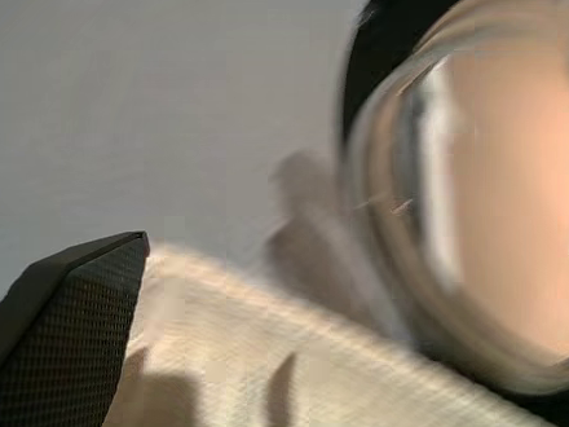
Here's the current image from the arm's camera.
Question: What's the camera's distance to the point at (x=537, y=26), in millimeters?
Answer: 299 mm

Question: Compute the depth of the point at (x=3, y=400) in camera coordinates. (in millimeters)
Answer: 65 mm

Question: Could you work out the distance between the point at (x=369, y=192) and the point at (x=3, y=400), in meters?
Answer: 0.322 m

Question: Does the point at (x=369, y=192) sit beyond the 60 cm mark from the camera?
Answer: no

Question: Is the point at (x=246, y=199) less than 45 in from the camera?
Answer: yes

